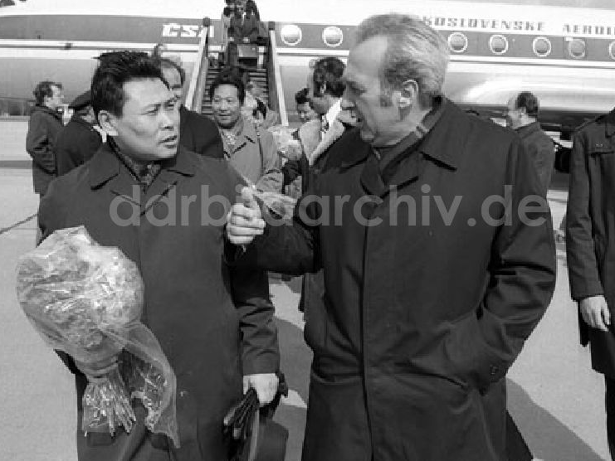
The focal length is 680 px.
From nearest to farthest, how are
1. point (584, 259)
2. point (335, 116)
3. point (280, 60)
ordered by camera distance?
point (584, 259) → point (335, 116) → point (280, 60)

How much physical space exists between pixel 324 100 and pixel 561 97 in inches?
571

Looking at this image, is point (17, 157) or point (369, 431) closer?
point (369, 431)

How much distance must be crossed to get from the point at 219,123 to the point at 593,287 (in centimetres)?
303

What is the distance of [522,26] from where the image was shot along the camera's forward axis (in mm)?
17131

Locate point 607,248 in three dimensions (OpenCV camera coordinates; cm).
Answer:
(130, 8, 287)

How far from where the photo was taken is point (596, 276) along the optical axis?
9.31 ft

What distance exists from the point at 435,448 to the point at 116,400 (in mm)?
893

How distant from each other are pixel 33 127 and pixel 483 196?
20.6 feet

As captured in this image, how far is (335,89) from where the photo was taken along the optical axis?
431 cm

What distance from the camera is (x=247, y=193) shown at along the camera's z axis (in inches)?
73.6

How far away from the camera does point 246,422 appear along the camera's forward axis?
2.07 m

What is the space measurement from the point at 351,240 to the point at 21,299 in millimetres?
888

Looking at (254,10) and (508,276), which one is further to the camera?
(254,10)

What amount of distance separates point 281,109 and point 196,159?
9679 mm

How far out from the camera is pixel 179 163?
2.10 meters

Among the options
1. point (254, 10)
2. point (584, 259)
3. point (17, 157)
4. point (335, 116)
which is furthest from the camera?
point (17, 157)

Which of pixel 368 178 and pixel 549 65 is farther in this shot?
pixel 549 65

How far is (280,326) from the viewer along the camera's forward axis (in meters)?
5.73

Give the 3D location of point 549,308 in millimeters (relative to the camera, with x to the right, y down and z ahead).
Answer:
(2295, 743, 6318)

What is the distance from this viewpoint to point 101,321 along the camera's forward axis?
176 cm

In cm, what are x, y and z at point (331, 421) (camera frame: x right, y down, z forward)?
(7, 54, 191)

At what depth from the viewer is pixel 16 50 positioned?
16.3 meters
